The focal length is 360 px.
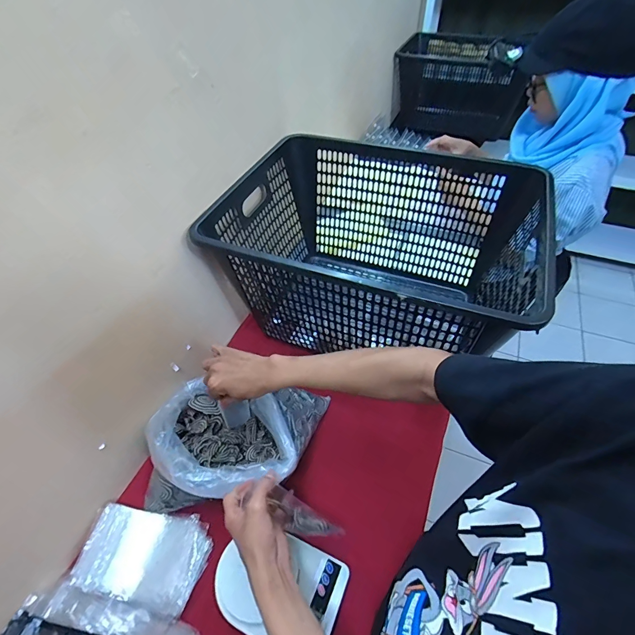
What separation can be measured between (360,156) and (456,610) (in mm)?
797

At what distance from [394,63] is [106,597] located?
1.961m

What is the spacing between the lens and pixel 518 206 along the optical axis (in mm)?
704

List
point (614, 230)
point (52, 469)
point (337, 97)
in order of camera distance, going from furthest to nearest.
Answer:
point (614, 230) > point (337, 97) > point (52, 469)

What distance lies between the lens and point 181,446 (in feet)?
1.913

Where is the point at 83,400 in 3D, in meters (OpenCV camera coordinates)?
(-0.395, 0.140, 0.602)

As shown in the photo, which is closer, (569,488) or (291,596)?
(569,488)

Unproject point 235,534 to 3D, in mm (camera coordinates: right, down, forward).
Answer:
(-106, 280, 461)

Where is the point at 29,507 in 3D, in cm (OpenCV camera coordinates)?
(-43.9, 29.0, 54.5)

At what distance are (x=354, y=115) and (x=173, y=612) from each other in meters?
1.494

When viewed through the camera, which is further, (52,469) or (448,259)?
(448,259)

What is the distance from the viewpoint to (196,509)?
599mm

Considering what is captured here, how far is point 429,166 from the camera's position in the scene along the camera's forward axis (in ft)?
2.501

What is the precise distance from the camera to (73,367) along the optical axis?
577 mm

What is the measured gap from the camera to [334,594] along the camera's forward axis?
519mm

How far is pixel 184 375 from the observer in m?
0.698

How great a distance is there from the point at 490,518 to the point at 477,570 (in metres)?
0.055

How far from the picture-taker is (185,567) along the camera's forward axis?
54.1 centimetres

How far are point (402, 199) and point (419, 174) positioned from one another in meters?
0.068

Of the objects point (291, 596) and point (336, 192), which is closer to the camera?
point (291, 596)

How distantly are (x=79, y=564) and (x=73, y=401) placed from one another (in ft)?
0.784

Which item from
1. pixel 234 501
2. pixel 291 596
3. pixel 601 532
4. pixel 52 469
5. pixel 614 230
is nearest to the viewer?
pixel 601 532

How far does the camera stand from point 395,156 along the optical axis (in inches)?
31.10
